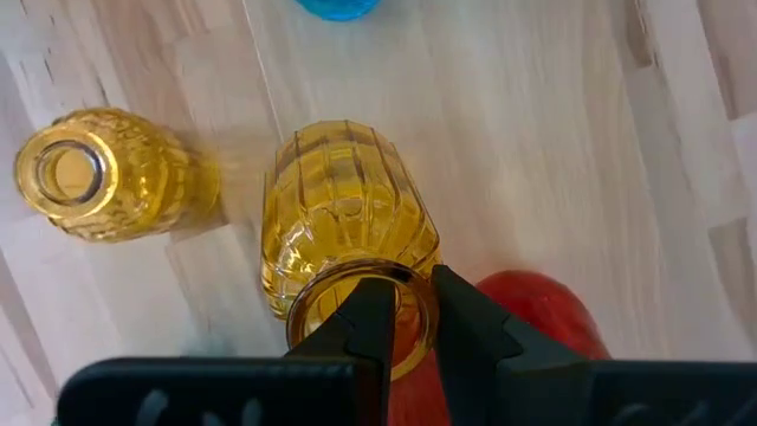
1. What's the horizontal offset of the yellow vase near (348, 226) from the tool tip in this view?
0.7 inches left
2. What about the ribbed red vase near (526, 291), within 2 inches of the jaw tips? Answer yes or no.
no
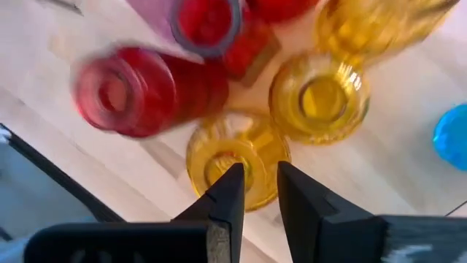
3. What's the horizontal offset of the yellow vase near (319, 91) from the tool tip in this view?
1.3 inches right
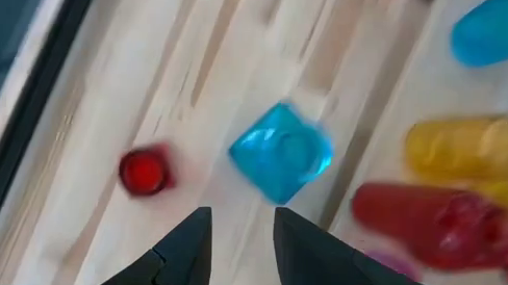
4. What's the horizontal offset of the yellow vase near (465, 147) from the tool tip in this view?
7.7 inches right
